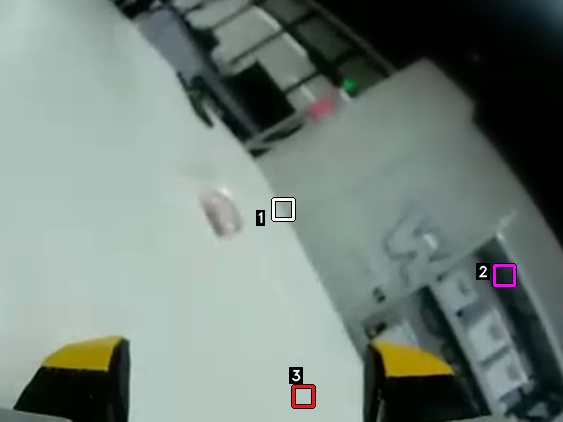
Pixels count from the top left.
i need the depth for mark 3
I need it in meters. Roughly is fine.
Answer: 0.4 meters
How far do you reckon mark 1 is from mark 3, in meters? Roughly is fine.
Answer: 2.5 meters
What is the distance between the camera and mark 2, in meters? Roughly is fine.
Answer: 2.0 meters
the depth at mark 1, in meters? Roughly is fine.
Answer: 2.9 meters
